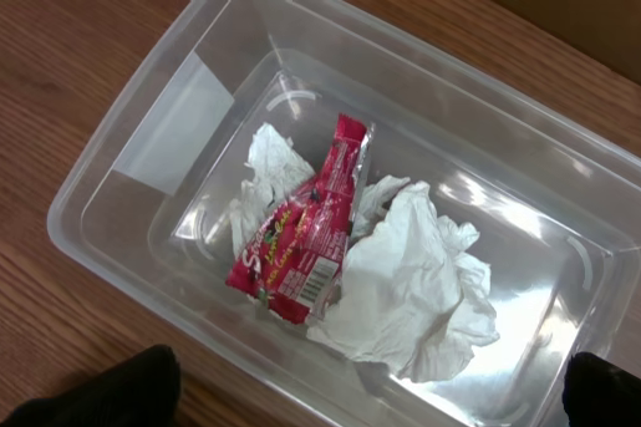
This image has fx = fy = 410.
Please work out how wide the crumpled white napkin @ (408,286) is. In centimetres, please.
Looks like 10.3 centimetres.
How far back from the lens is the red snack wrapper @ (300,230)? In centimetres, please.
26.7 centimetres.
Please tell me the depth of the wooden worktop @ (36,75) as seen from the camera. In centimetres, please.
Roughly 32.2 centimetres.
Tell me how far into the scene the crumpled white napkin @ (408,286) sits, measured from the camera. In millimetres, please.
265 millimetres.
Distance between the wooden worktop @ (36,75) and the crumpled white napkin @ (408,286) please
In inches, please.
~13.4 inches
